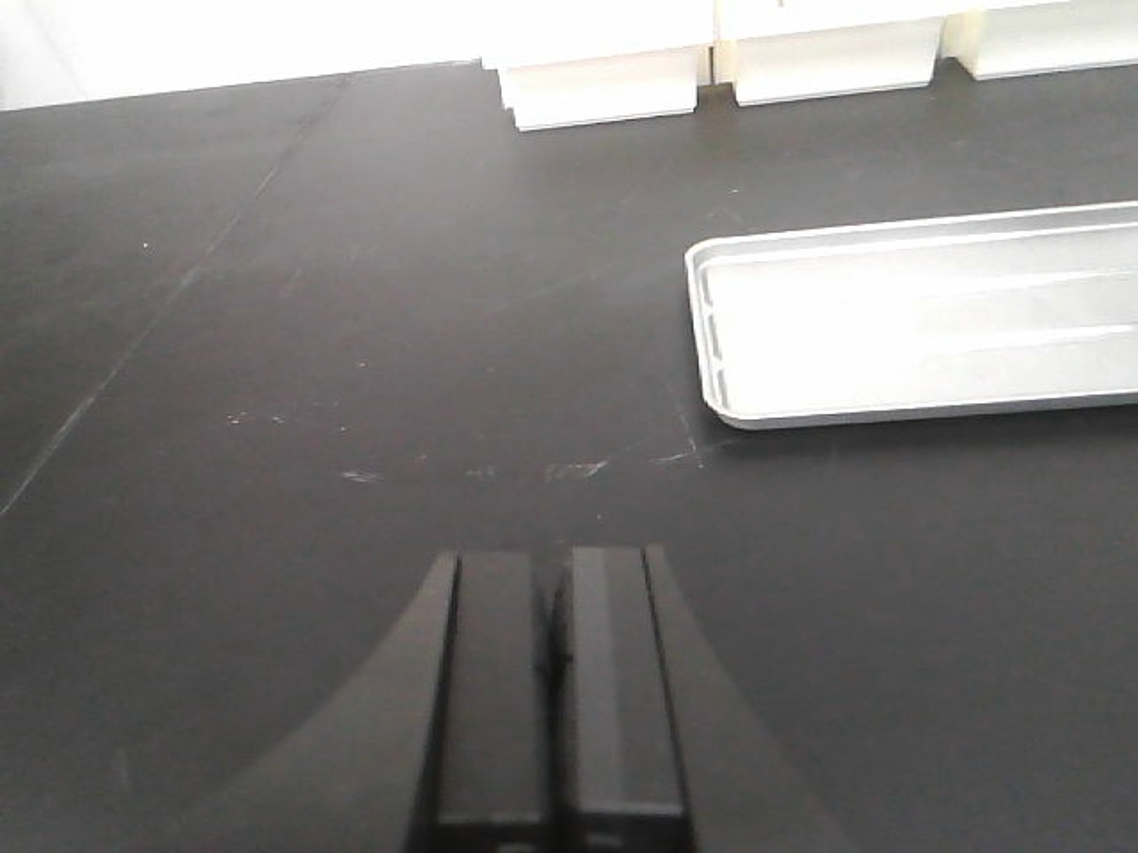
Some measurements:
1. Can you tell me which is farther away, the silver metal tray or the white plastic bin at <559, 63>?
white plastic bin
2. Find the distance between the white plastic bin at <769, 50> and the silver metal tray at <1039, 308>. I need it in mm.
278
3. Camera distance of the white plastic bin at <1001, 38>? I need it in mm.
552
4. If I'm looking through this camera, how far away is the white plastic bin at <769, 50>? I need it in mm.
563
